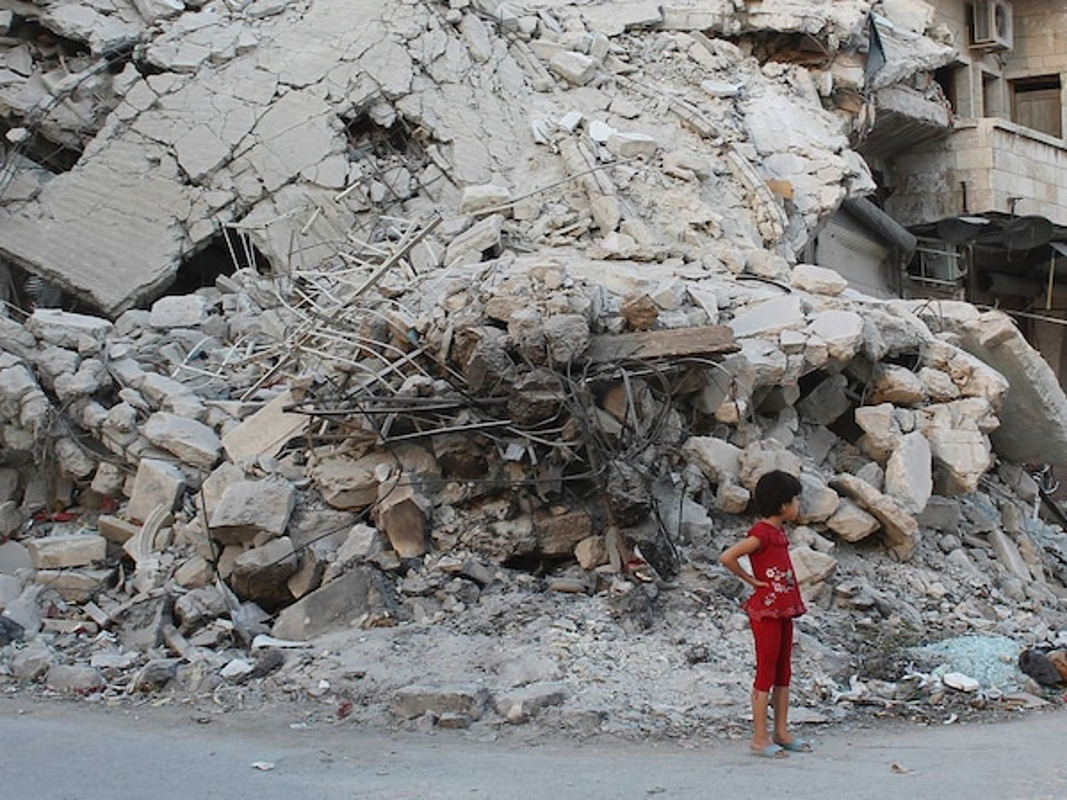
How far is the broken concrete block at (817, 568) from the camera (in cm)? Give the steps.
Endpoints: (792, 561), (837, 562)
True size ≈ 23.3 cm
Apparent size = √((837 − 792)² + (562 − 561)²) = 45 px
Focal length ≈ 1390 px
Distance = focal length × true size / apparent size = 1390 × 23.3 / 45 = 719.7 cm
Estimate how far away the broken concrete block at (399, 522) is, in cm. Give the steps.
Endpoints: (402, 484), (402, 559)
True size ≈ 37.9 cm
Apparent size = 559 − 484 = 75 px
Distance = focal length × true size / apparent size = 1390 × 37.9 / 75 = 702.4 cm
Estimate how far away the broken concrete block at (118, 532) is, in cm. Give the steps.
Endpoints: (97, 518), (138, 533)
True size ≈ 24.3 cm
Apparent size = √((138 − 97)² + (533 − 518)²) = 44 px
Distance = focal length × true size / apparent size = 1390 × 24.3 / 44 = 767.7 cm
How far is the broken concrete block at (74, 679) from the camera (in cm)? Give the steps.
Endpoints: (45, 676), (105, 683)
True size ≈ 27.5 cm
Apparent size = √((105 − 45)² + (683 − 676)²) = 60 px
Distance = focal length × true size / apparent size = 1390 × 27.5 / 60 = 637.1 cm
